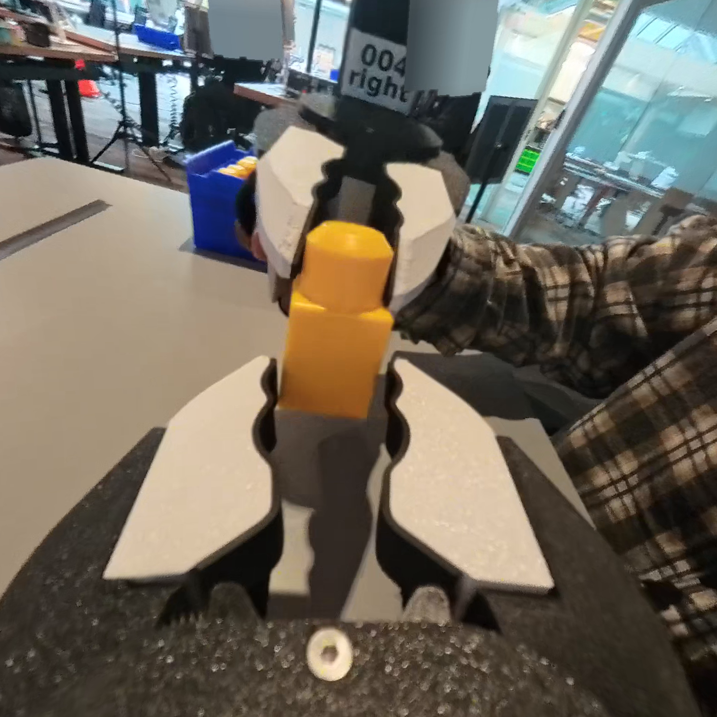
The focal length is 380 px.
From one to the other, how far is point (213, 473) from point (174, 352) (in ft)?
0.96

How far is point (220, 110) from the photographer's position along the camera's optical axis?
3.85 metres

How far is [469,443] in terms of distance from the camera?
0.09m

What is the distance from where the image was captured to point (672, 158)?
8.975 ft

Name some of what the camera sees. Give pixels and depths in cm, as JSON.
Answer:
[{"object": "grey table", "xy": [51, 329], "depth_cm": 31.5}, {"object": "yellow block", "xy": [334, 329], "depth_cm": 11.4}, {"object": "blue bin", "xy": [216, 211], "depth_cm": 49.1}]

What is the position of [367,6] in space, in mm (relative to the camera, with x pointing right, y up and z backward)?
(3, 154, -184)

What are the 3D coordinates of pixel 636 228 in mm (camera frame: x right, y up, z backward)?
(1891, 872, -2849)

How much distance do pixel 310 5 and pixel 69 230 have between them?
17.301ft

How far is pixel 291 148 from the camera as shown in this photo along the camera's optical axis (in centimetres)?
15.4

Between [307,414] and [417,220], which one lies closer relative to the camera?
[417,220]

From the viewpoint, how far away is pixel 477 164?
169.9 centimetres

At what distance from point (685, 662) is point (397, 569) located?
0.34 metres

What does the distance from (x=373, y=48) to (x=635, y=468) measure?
36.4 cm

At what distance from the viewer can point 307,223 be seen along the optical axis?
12.2 centimetres

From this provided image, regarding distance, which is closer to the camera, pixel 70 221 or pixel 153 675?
pixel 153 675

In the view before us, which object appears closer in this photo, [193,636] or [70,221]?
[193,636]

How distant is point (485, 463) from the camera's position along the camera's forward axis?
8.5cm

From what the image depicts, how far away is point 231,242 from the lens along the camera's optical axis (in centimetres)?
51.8
